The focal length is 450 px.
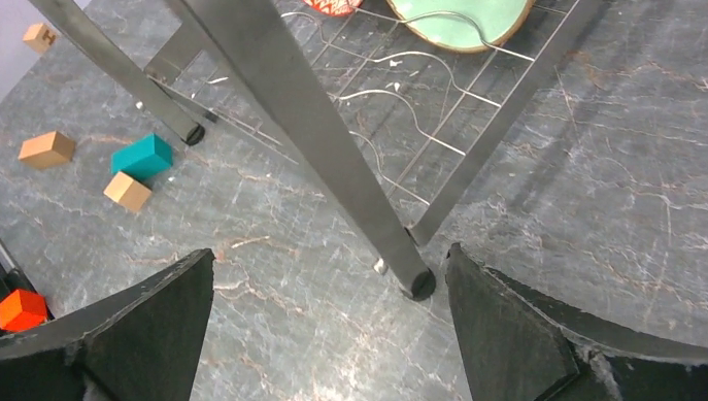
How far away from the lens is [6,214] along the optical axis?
0.469 metres

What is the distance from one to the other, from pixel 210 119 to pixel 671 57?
14.49 inches

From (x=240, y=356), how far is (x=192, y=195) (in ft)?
0.505

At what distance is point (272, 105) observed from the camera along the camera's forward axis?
0.412ft

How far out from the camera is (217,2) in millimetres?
99

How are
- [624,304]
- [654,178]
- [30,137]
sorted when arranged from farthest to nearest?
[30,137], [654,178], [624,304]

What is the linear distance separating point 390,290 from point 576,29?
0.228 metres

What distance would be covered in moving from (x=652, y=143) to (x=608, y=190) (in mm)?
41

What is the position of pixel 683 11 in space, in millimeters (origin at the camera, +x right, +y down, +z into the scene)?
(225, -129, 315)

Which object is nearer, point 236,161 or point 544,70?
point 544,70

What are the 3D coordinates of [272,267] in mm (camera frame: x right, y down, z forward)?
(-61, 50, 331)

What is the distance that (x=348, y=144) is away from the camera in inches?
6.21

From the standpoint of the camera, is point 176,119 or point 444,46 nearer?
point 444,46

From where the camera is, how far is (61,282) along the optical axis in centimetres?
39.6

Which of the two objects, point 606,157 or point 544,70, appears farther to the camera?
point 544,70

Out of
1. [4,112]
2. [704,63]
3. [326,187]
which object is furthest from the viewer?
[4,112]

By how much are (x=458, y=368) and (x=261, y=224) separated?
0.592ft

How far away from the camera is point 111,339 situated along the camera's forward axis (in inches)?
3.07

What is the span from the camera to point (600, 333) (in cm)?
7.9

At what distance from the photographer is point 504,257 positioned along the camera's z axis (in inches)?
11.06

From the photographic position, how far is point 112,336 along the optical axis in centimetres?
7.9

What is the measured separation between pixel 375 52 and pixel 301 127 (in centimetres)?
27.7

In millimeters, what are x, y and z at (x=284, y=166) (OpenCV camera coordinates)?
(-58, -28, 368)
